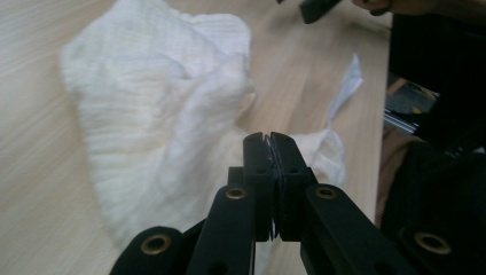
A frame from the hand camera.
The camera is fifteen centimetres above the tabletop.
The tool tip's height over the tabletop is five centimetres.
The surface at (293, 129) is zero centimetres above the tabletop.
